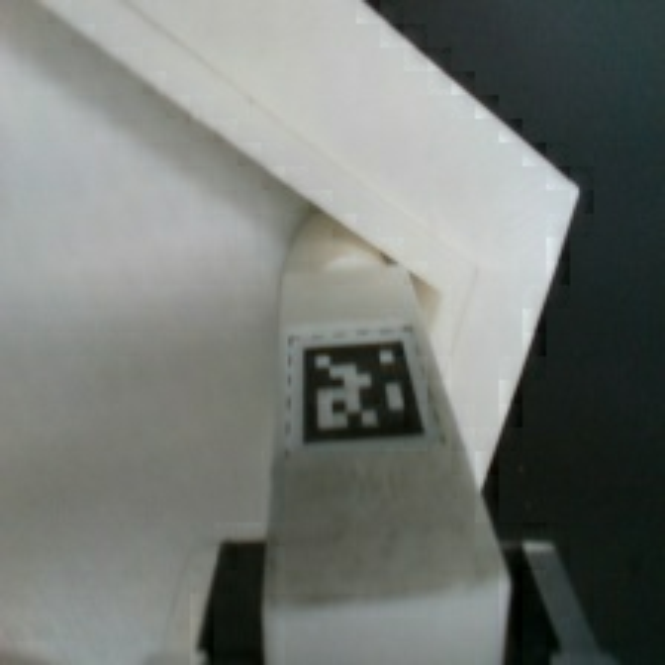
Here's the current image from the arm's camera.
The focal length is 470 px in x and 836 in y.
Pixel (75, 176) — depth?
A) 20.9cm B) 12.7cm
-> B
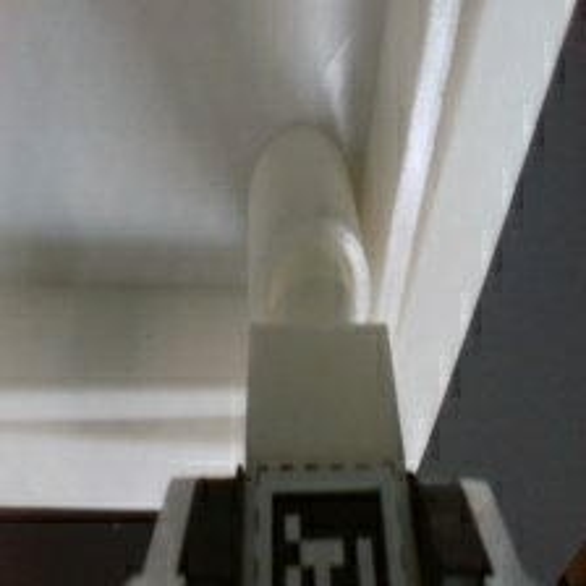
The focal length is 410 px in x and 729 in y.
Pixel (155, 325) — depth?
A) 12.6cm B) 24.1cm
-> A
